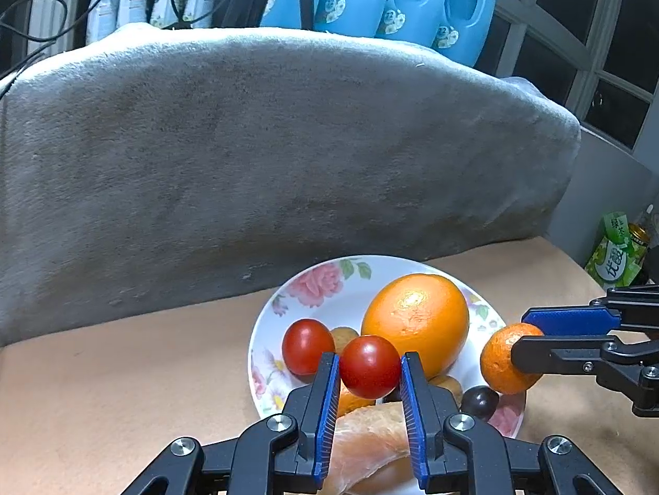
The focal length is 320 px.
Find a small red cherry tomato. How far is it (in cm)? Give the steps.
Location: (369, 366)
Edges: (370, 335), (370, 399)
Span in the image = 399 − 335 = 64 px
Physical span ≈ 2.4 cm
Depth = focal length × physical span ÷ span in the image = 320 × 2.4 ÷ 64 = 12.0 cm
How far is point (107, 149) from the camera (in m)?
0.12
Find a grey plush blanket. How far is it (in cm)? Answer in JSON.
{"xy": [251, 154], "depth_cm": 17.1}
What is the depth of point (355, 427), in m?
0.14
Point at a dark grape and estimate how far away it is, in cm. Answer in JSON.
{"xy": [480, 401], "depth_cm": 17.4}
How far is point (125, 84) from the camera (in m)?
0.10
